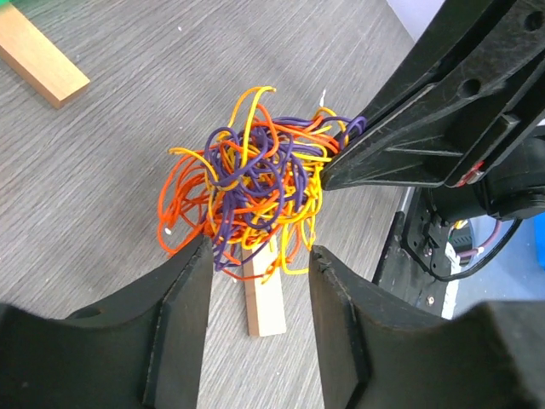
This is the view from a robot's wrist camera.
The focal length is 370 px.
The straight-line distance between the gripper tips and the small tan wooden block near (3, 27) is 8 inches.
